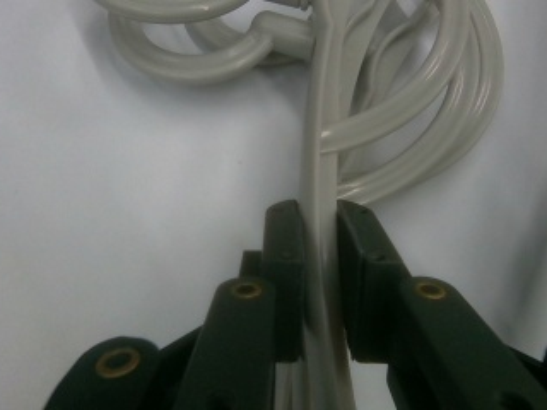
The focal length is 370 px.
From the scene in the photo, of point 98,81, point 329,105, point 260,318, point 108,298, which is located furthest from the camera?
point 98,81

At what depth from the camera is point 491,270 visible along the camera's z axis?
0.134 meters

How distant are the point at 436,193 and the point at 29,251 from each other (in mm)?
143

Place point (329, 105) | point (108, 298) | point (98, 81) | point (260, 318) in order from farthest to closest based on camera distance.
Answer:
1. point (98, 81)
2. point (108, 298)
3. point (329, 105)
4. point (260, 318)

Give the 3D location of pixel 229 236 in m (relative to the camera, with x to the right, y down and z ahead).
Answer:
(-0.015, 0.011, 0.127)

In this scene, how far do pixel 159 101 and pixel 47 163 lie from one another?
0.145ft

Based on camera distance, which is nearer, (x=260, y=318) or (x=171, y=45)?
(x=260, y=318)

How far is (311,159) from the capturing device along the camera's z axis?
93 millimetres

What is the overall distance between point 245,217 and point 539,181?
11.9cm

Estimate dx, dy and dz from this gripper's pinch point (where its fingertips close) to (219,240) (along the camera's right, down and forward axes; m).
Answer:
(-0.029, 0.003, 0.015)

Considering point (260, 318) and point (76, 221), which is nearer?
point (260, 318)

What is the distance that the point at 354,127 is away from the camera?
9.5 cm

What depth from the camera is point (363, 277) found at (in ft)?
0.238

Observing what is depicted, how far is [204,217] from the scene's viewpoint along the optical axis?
5.05 inches

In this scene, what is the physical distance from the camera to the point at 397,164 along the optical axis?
112 mm

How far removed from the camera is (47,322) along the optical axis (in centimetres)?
11.4

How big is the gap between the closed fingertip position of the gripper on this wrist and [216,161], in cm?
4.6

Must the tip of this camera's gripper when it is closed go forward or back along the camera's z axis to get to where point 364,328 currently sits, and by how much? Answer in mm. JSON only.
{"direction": "back", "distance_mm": 38}

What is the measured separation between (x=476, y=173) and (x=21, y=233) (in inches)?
6.48

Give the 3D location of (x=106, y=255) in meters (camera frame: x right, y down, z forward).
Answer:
(-0.054, 0.016, 0.121)

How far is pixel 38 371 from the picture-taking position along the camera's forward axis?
0.361 ft

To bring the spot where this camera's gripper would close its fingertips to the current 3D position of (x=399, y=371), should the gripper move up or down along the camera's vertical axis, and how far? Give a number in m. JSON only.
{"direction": "down", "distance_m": 0.023}

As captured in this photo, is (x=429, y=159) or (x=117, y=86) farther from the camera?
(x=117, y=86)

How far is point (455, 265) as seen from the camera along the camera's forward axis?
0.133 m

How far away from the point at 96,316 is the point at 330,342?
76 millimetres

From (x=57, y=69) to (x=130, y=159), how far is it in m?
0.046

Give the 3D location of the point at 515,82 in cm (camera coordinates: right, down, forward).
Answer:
(10.6, -5.4, 15.9)
